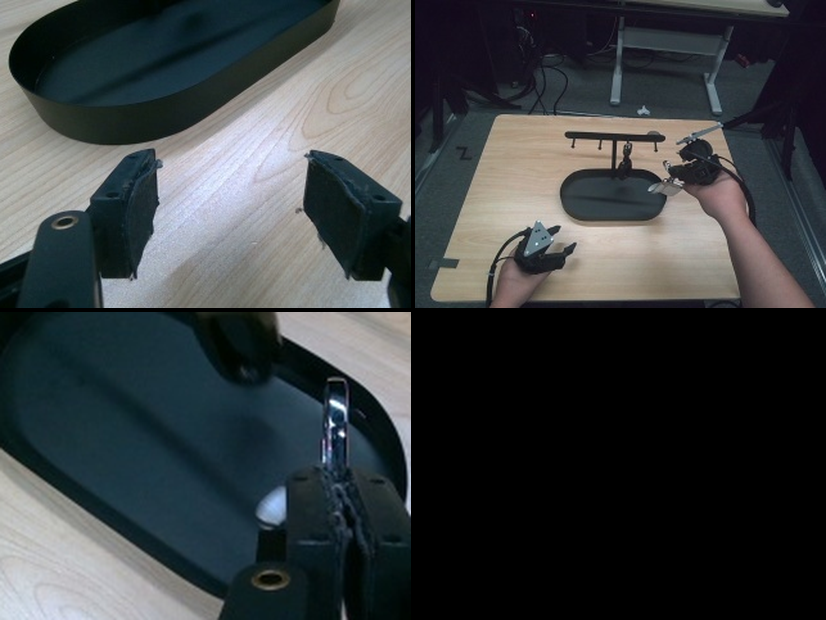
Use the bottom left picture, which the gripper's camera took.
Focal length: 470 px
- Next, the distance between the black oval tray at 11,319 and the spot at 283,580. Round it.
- 13 inches
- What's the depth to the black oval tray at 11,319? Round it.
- 14 inches
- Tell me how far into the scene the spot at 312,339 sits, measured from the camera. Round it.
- 13 inches
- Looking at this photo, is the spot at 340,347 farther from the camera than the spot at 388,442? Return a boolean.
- true
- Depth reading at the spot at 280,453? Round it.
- 12 inches
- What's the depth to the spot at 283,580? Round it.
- 3 inches
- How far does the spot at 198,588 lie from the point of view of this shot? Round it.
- 11 inches
